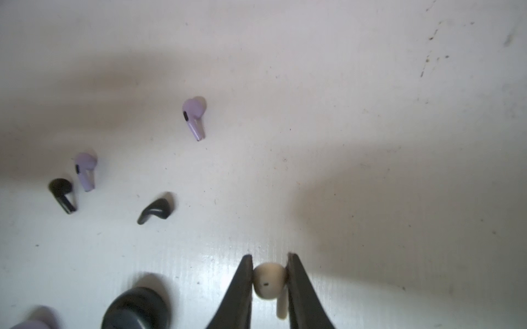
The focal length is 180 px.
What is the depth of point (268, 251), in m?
0.138
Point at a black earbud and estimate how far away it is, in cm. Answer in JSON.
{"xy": [63, 195], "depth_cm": 16.6}
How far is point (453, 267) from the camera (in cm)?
11.8
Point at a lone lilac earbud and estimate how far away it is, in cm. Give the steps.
Location: (194, 118)
Endpoints: (192, 133), (194, 97)
Size in pixels = sqrt((194 - 192)^2 + (133 - 97)^2) = 36 px
Physical size: about 2.9 cm
Distance from the camera = focal length * physical size / size in pixels = 180 * 2.9 / 36 = 14.5 cm
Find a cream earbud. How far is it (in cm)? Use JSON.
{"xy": [269, 280], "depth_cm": 8.3}
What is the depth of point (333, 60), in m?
0.145
